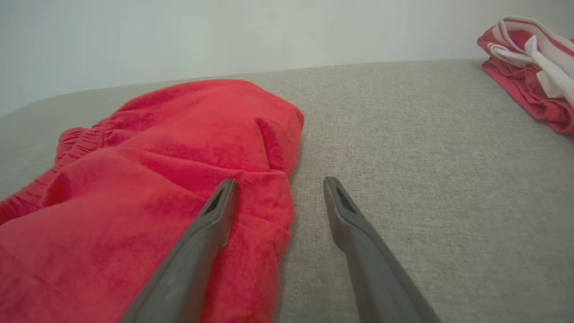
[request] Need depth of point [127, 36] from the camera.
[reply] 459 mm or so.
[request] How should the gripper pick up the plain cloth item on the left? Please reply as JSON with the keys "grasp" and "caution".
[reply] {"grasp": "pinch a raised fold of the fabric between the two fingers", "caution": "lift slowly so the soft cloth does not slip or snag"}
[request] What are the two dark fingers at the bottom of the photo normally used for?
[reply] They are used to grip and pick up objects.
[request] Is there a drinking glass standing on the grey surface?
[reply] No, there isn't.
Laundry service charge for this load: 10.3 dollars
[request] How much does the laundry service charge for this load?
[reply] 10.3 dollars
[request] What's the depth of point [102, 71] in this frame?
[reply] It's roughly 519 mm from the lens.
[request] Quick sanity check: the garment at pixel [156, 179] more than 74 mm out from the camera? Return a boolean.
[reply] true
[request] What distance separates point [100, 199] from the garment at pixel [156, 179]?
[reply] The distance is about 25 mm.
